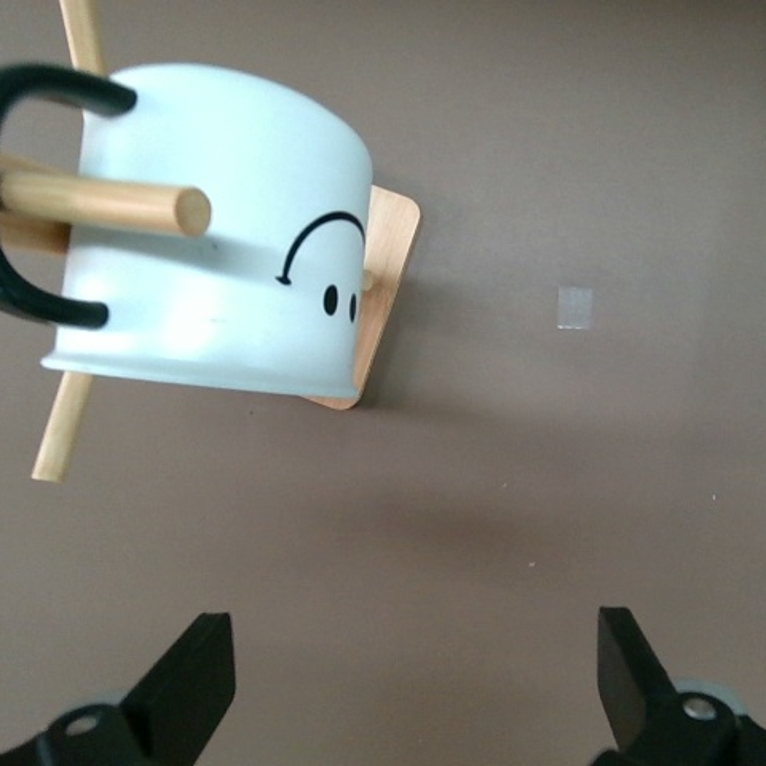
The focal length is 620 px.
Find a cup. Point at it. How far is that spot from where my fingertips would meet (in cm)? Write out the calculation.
Where the fingertips would meet: at (419, 623), depth: about 16.4 cm
Cup: at (246, 307), depth: about 16.6 cm
Forward = object depth - fingertip depth = 16.6 - 16.4 = 0.2 cm
Right of the fingertips: about -4.7 cm
Down from the fingertips: about -8.4 cm
Straight-line distance = sqrt(forward^2 + right^2 + down^2) = sqrt(0.2^2 + (-4.7)^2 + (-8.4)^2) = 9.6 cm
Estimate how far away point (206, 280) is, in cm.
16.2
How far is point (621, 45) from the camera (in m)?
0.426
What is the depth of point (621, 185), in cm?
43.5
